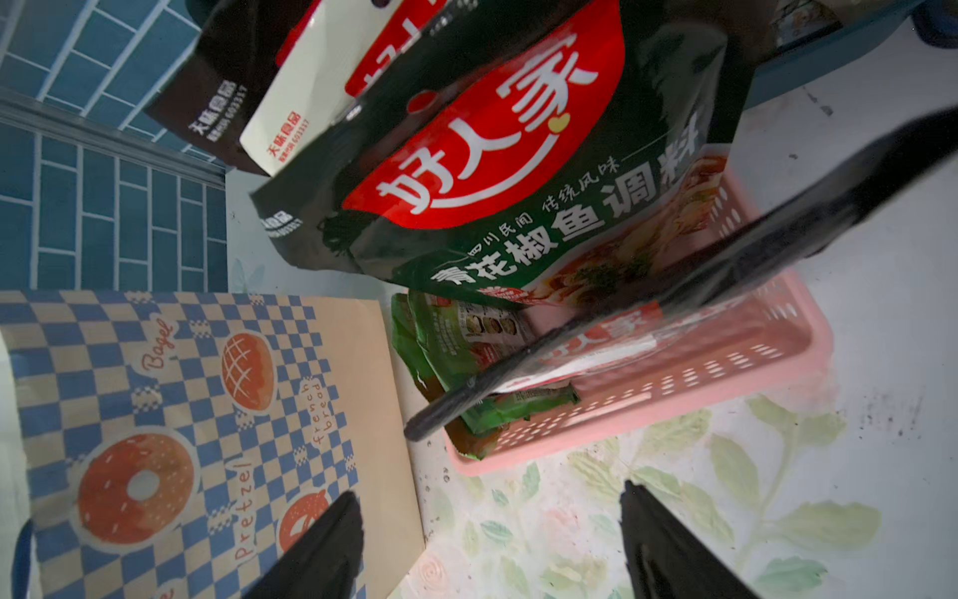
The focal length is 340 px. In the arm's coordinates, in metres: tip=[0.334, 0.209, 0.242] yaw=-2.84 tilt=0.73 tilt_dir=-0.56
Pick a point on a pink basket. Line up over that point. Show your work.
Pink basket: pixel (766, 358)
Where the gripper would land: (611, 392)
Offset right in the picture ≈ 0.092 m
Offset up in the picture ≈ 0.032 m
Picture right, in the arm's axes = (cos(yaw), sin(yaw)) = (cos(-2.84), sin(-2.84)) = (-0.955, -0.297)
Picture up, in the arm's axes = (-sin(yaw), cos(yaw)) = (0.297, -0.955)
Move = offset right · picture right + offset up · picture up = 0.092 · (-0.955, -0.297) + 0.032 · (0.297, -0.955) = (-0.078, -0.058) m
New position = tip + move = (0.334, 0.209) + (-0.078, -0.058) = (0.256, 0.151) m
Distance to move = √((-0.078)² + (-0.058)²) = 0.097 m
Lined up before the move (within 0.02 m)? 0.097 ≥ 0.02, so no
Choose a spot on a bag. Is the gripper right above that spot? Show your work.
Bag: pixel (517, 171)
Where the gripper would land: (611, 392)
Offset right in the picture ≈ -0.005 m
Offset up in the picture ≈ 0.105 m
Picture right, in the arm's axes = (cos(yaw), sin(yaw)) = (cos(-2.84), sin(-2.84)) = (-0.955, -0.297)
Picture up, in the arm's axes = (-sin(yaw), cos(yaw)) = (0.297, -0.955)
Move = offset right · picture right + offset up · picture up = -0.005 · (-0.955, -0.297) + 0.105 · (0.297, -0.955) = (0.036, -0.099) m
New position = tip + move = (0.334, 0.209) + (0.036, -0.099) = (0.370, 0.110) m
Distance to move = √(0.036² + (-0.099)²) = 0.105 m
Lined up (within 0.02 m)? 0.105 ≥ 0.02, so no
